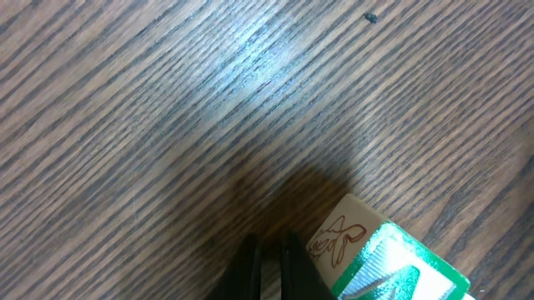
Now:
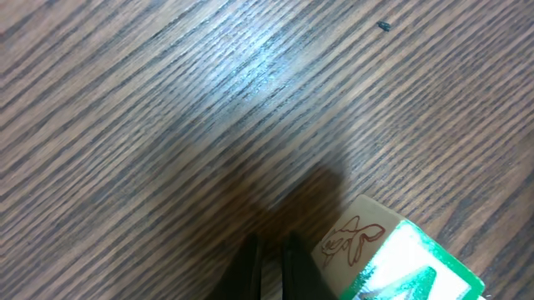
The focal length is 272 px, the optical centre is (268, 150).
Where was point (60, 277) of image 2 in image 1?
[52, 274]
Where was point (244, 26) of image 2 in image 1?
[229, 21]
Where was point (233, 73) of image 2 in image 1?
[218, 69]
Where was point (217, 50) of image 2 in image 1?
[201, 46]
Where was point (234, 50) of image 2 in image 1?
[219, 46]
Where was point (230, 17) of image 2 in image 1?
[214, 12]
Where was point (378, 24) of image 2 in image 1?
[364, 16]
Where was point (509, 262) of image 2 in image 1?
[503, 256]
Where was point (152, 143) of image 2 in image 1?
[139, 141]
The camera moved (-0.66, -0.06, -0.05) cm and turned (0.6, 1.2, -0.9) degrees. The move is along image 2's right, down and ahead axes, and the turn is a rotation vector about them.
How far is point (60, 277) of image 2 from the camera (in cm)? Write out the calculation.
In image 1: (52, 274)
Lens distortion: small
With the camera's turn undone = (52, 274) rotated by (-0.6, -1.2, 0.9) degrees = (39, 276)
Shift in x = 39 - 60 = -21 px
Pixels from centre = 39 - 268 = -229 px
Depth = (focal length × move right - pixels from centre × move ahead) / shift = (272 × (-0.66) - (-229) × (-0.05)) / (-21) = (-179.52 - 11.45) / (-21) = -190.97 / (-21) = 9.1 cm
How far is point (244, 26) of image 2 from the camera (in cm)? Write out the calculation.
In image 1: (229, 21)
Lens distortion: small
With the camera's turn undone = (229, 21) rotated by (-0.6, -1.2, 0.9) degrees = (225, 23)
Shift in x = 225 - 244 = -19 px
Pixels from centre = 225 - 268 = -43 px
Depth = (focal length × move right - pixels from centre × move ahead) / shift = (272 × (-0.66) - (-43) × (-0.05)) / (-19) = (-179.52 - 2.15) / (-19) = -181.67 / (-19) = 9.6 cm
